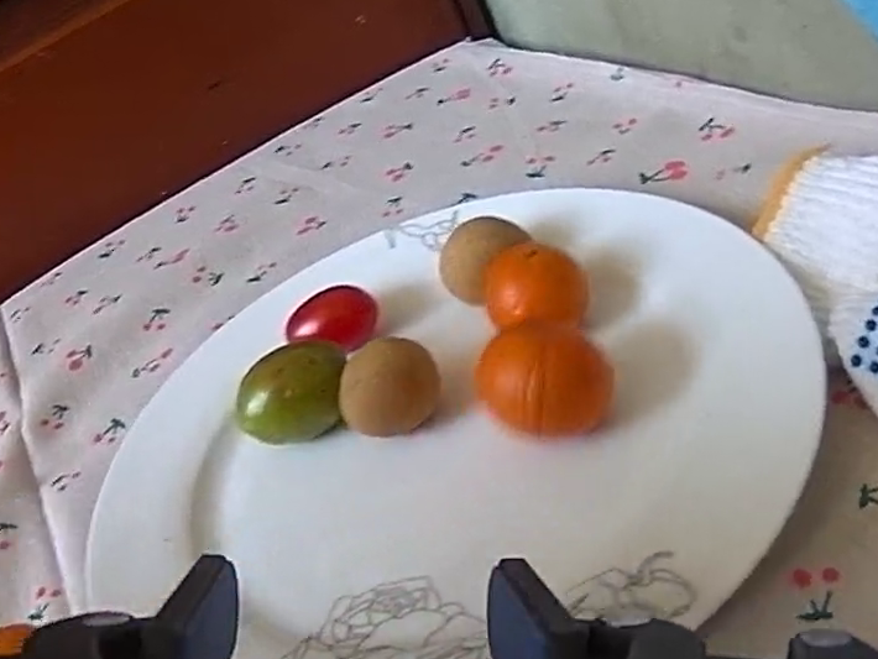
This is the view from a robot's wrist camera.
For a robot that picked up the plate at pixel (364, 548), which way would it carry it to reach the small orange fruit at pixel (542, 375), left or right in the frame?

right

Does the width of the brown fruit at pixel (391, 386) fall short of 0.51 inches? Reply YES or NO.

NO

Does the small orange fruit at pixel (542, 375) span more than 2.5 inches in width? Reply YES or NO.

NO

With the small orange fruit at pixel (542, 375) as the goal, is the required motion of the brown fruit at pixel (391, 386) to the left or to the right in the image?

right

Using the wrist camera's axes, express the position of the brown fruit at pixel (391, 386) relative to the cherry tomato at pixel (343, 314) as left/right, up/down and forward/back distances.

right: 0.5 inches / down: 0.8 inches / back: 1.7 inches

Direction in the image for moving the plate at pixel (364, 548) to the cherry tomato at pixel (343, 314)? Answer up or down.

up

